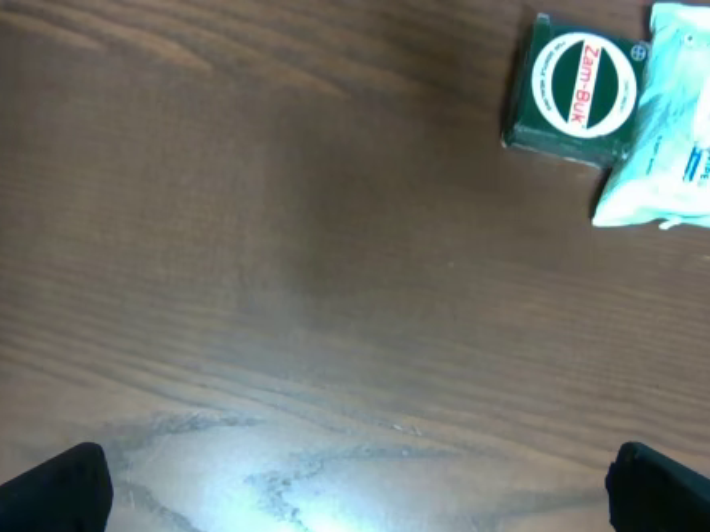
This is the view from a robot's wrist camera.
* **true width of the dark green box:** 6.3cm
